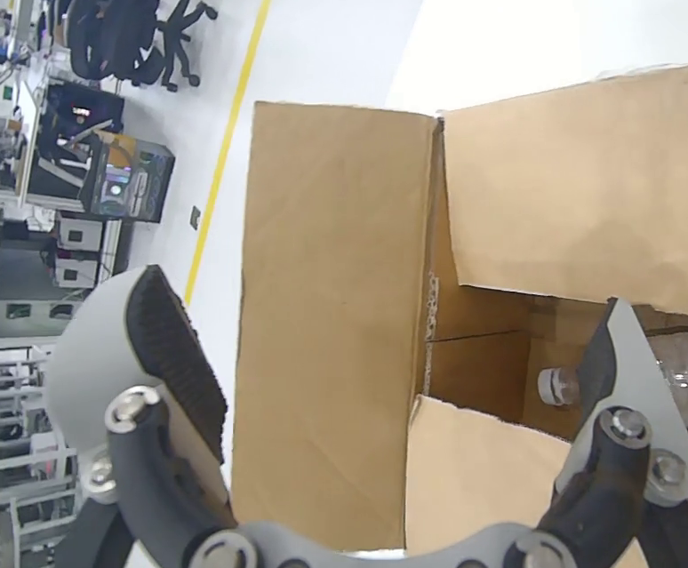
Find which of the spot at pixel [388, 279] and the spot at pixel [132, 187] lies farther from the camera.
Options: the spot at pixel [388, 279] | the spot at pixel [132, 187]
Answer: the spot at pixel [132, 187]
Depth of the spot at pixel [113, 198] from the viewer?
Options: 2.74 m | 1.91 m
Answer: 2.74 m
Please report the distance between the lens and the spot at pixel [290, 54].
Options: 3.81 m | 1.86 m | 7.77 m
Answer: 1.86 m
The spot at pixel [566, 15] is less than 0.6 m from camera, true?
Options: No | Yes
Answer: Yes
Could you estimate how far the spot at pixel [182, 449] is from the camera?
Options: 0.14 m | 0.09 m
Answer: 0.09 m
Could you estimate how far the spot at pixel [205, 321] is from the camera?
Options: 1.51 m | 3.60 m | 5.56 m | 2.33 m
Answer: 2.33 m
